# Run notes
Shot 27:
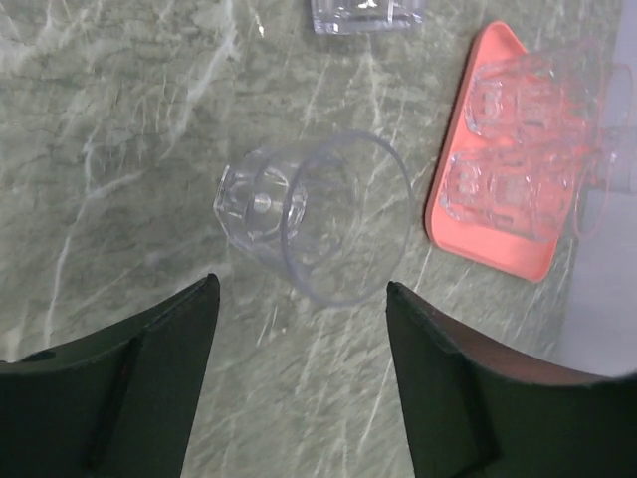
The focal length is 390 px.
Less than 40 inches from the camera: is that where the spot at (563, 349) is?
yes
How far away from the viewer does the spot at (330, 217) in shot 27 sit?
11.5 inches
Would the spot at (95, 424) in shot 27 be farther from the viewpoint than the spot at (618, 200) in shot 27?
no
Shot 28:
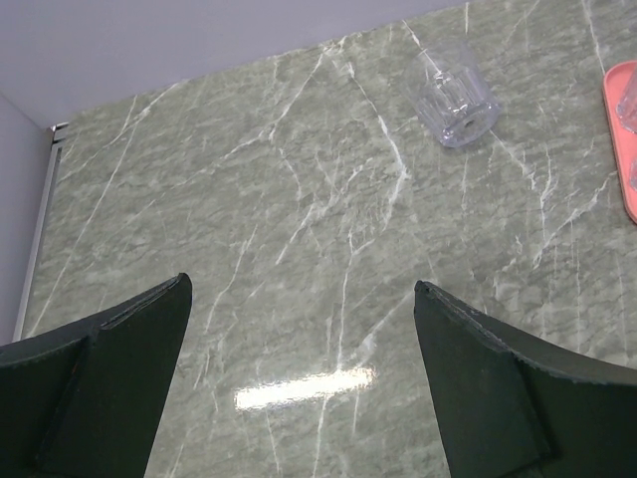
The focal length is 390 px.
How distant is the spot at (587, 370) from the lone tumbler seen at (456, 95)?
15.6 inches
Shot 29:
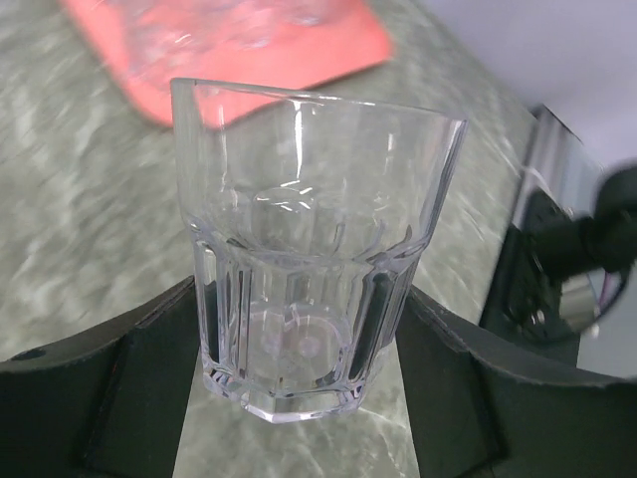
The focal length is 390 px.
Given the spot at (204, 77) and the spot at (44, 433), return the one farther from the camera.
the spot at (204, 77)
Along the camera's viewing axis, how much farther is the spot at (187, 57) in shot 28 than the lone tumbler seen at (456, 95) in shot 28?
6.2 inches
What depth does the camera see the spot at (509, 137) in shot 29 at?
20.6 inches
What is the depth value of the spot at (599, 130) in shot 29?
23.4 inches
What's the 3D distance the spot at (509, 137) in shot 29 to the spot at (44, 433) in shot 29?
22.8 inches
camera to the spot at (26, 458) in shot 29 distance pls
2.4 inches
